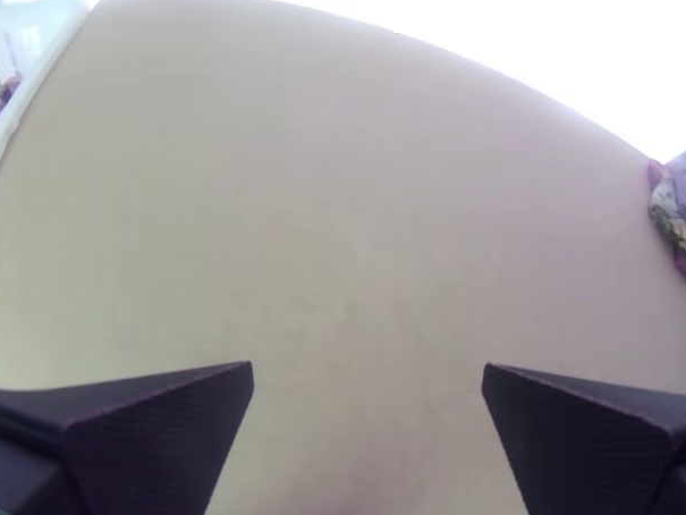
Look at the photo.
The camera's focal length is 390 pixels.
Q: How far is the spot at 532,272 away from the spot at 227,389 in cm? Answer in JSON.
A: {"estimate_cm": 39.3}
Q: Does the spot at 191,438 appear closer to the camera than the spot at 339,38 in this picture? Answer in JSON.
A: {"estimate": true}
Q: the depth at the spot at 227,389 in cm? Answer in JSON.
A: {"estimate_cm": 9.1}
